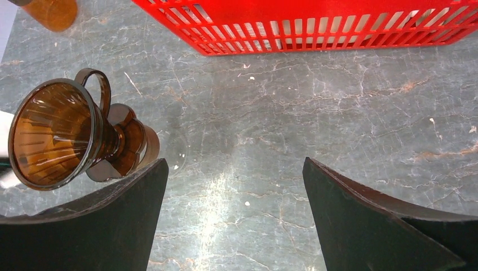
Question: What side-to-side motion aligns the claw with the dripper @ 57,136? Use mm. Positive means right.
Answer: -195

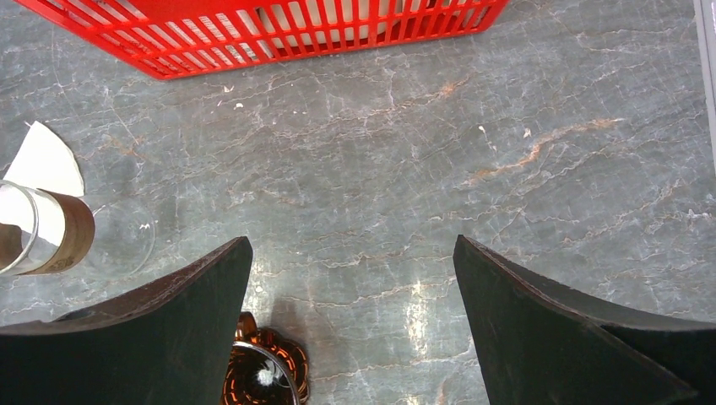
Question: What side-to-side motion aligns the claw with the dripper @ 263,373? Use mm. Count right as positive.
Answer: -90

